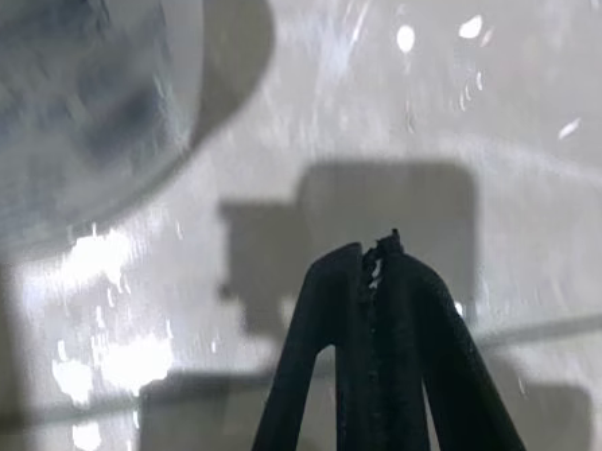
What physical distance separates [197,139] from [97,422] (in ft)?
0.26

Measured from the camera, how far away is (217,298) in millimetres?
231

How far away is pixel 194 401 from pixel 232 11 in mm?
105

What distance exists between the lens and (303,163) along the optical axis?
0.778 ft

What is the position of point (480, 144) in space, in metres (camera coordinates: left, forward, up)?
(-0.049, 0.241, 0.021)

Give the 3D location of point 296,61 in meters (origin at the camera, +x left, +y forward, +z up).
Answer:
(0.001, 0.240, 0.044)

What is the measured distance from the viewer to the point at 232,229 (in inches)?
9.20

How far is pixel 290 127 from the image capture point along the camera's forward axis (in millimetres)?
238

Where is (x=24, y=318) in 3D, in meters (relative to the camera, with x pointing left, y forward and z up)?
(0.073, 0.227, -0.025)

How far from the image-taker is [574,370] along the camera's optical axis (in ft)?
0.77

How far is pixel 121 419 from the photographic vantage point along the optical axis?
22.5 cm

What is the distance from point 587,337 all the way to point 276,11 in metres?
0.12

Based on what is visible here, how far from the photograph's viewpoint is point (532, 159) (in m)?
0.24

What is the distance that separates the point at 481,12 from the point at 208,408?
131mm

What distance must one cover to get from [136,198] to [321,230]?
0.05 metres

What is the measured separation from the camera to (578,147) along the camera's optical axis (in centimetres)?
24.3

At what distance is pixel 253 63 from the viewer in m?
0.24
